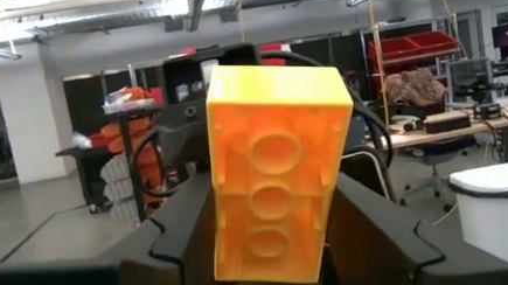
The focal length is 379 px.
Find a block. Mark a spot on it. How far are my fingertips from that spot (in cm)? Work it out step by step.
Where the fingertips would meet: pixel (271, 188), depth ≈ 10.9 cm
Block: pixel (277, 174), depth ≈ 9.1 cm
Ahead = object depth - fingertip depth = 9.1 - 10.9 = -1.8 cm
Right of the fingertips ≈ 0.0 cm
Down from the fingertips ≈ -0.6 cm
Total distance = sqrt(ahead^2 + right^2 + down^2) = sqrt((-1.8)^2 + 0.0^2 + (-0.6)^2) = 1.9 cm
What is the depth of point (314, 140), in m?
0.088
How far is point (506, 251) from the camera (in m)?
1.801
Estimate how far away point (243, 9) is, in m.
5.052
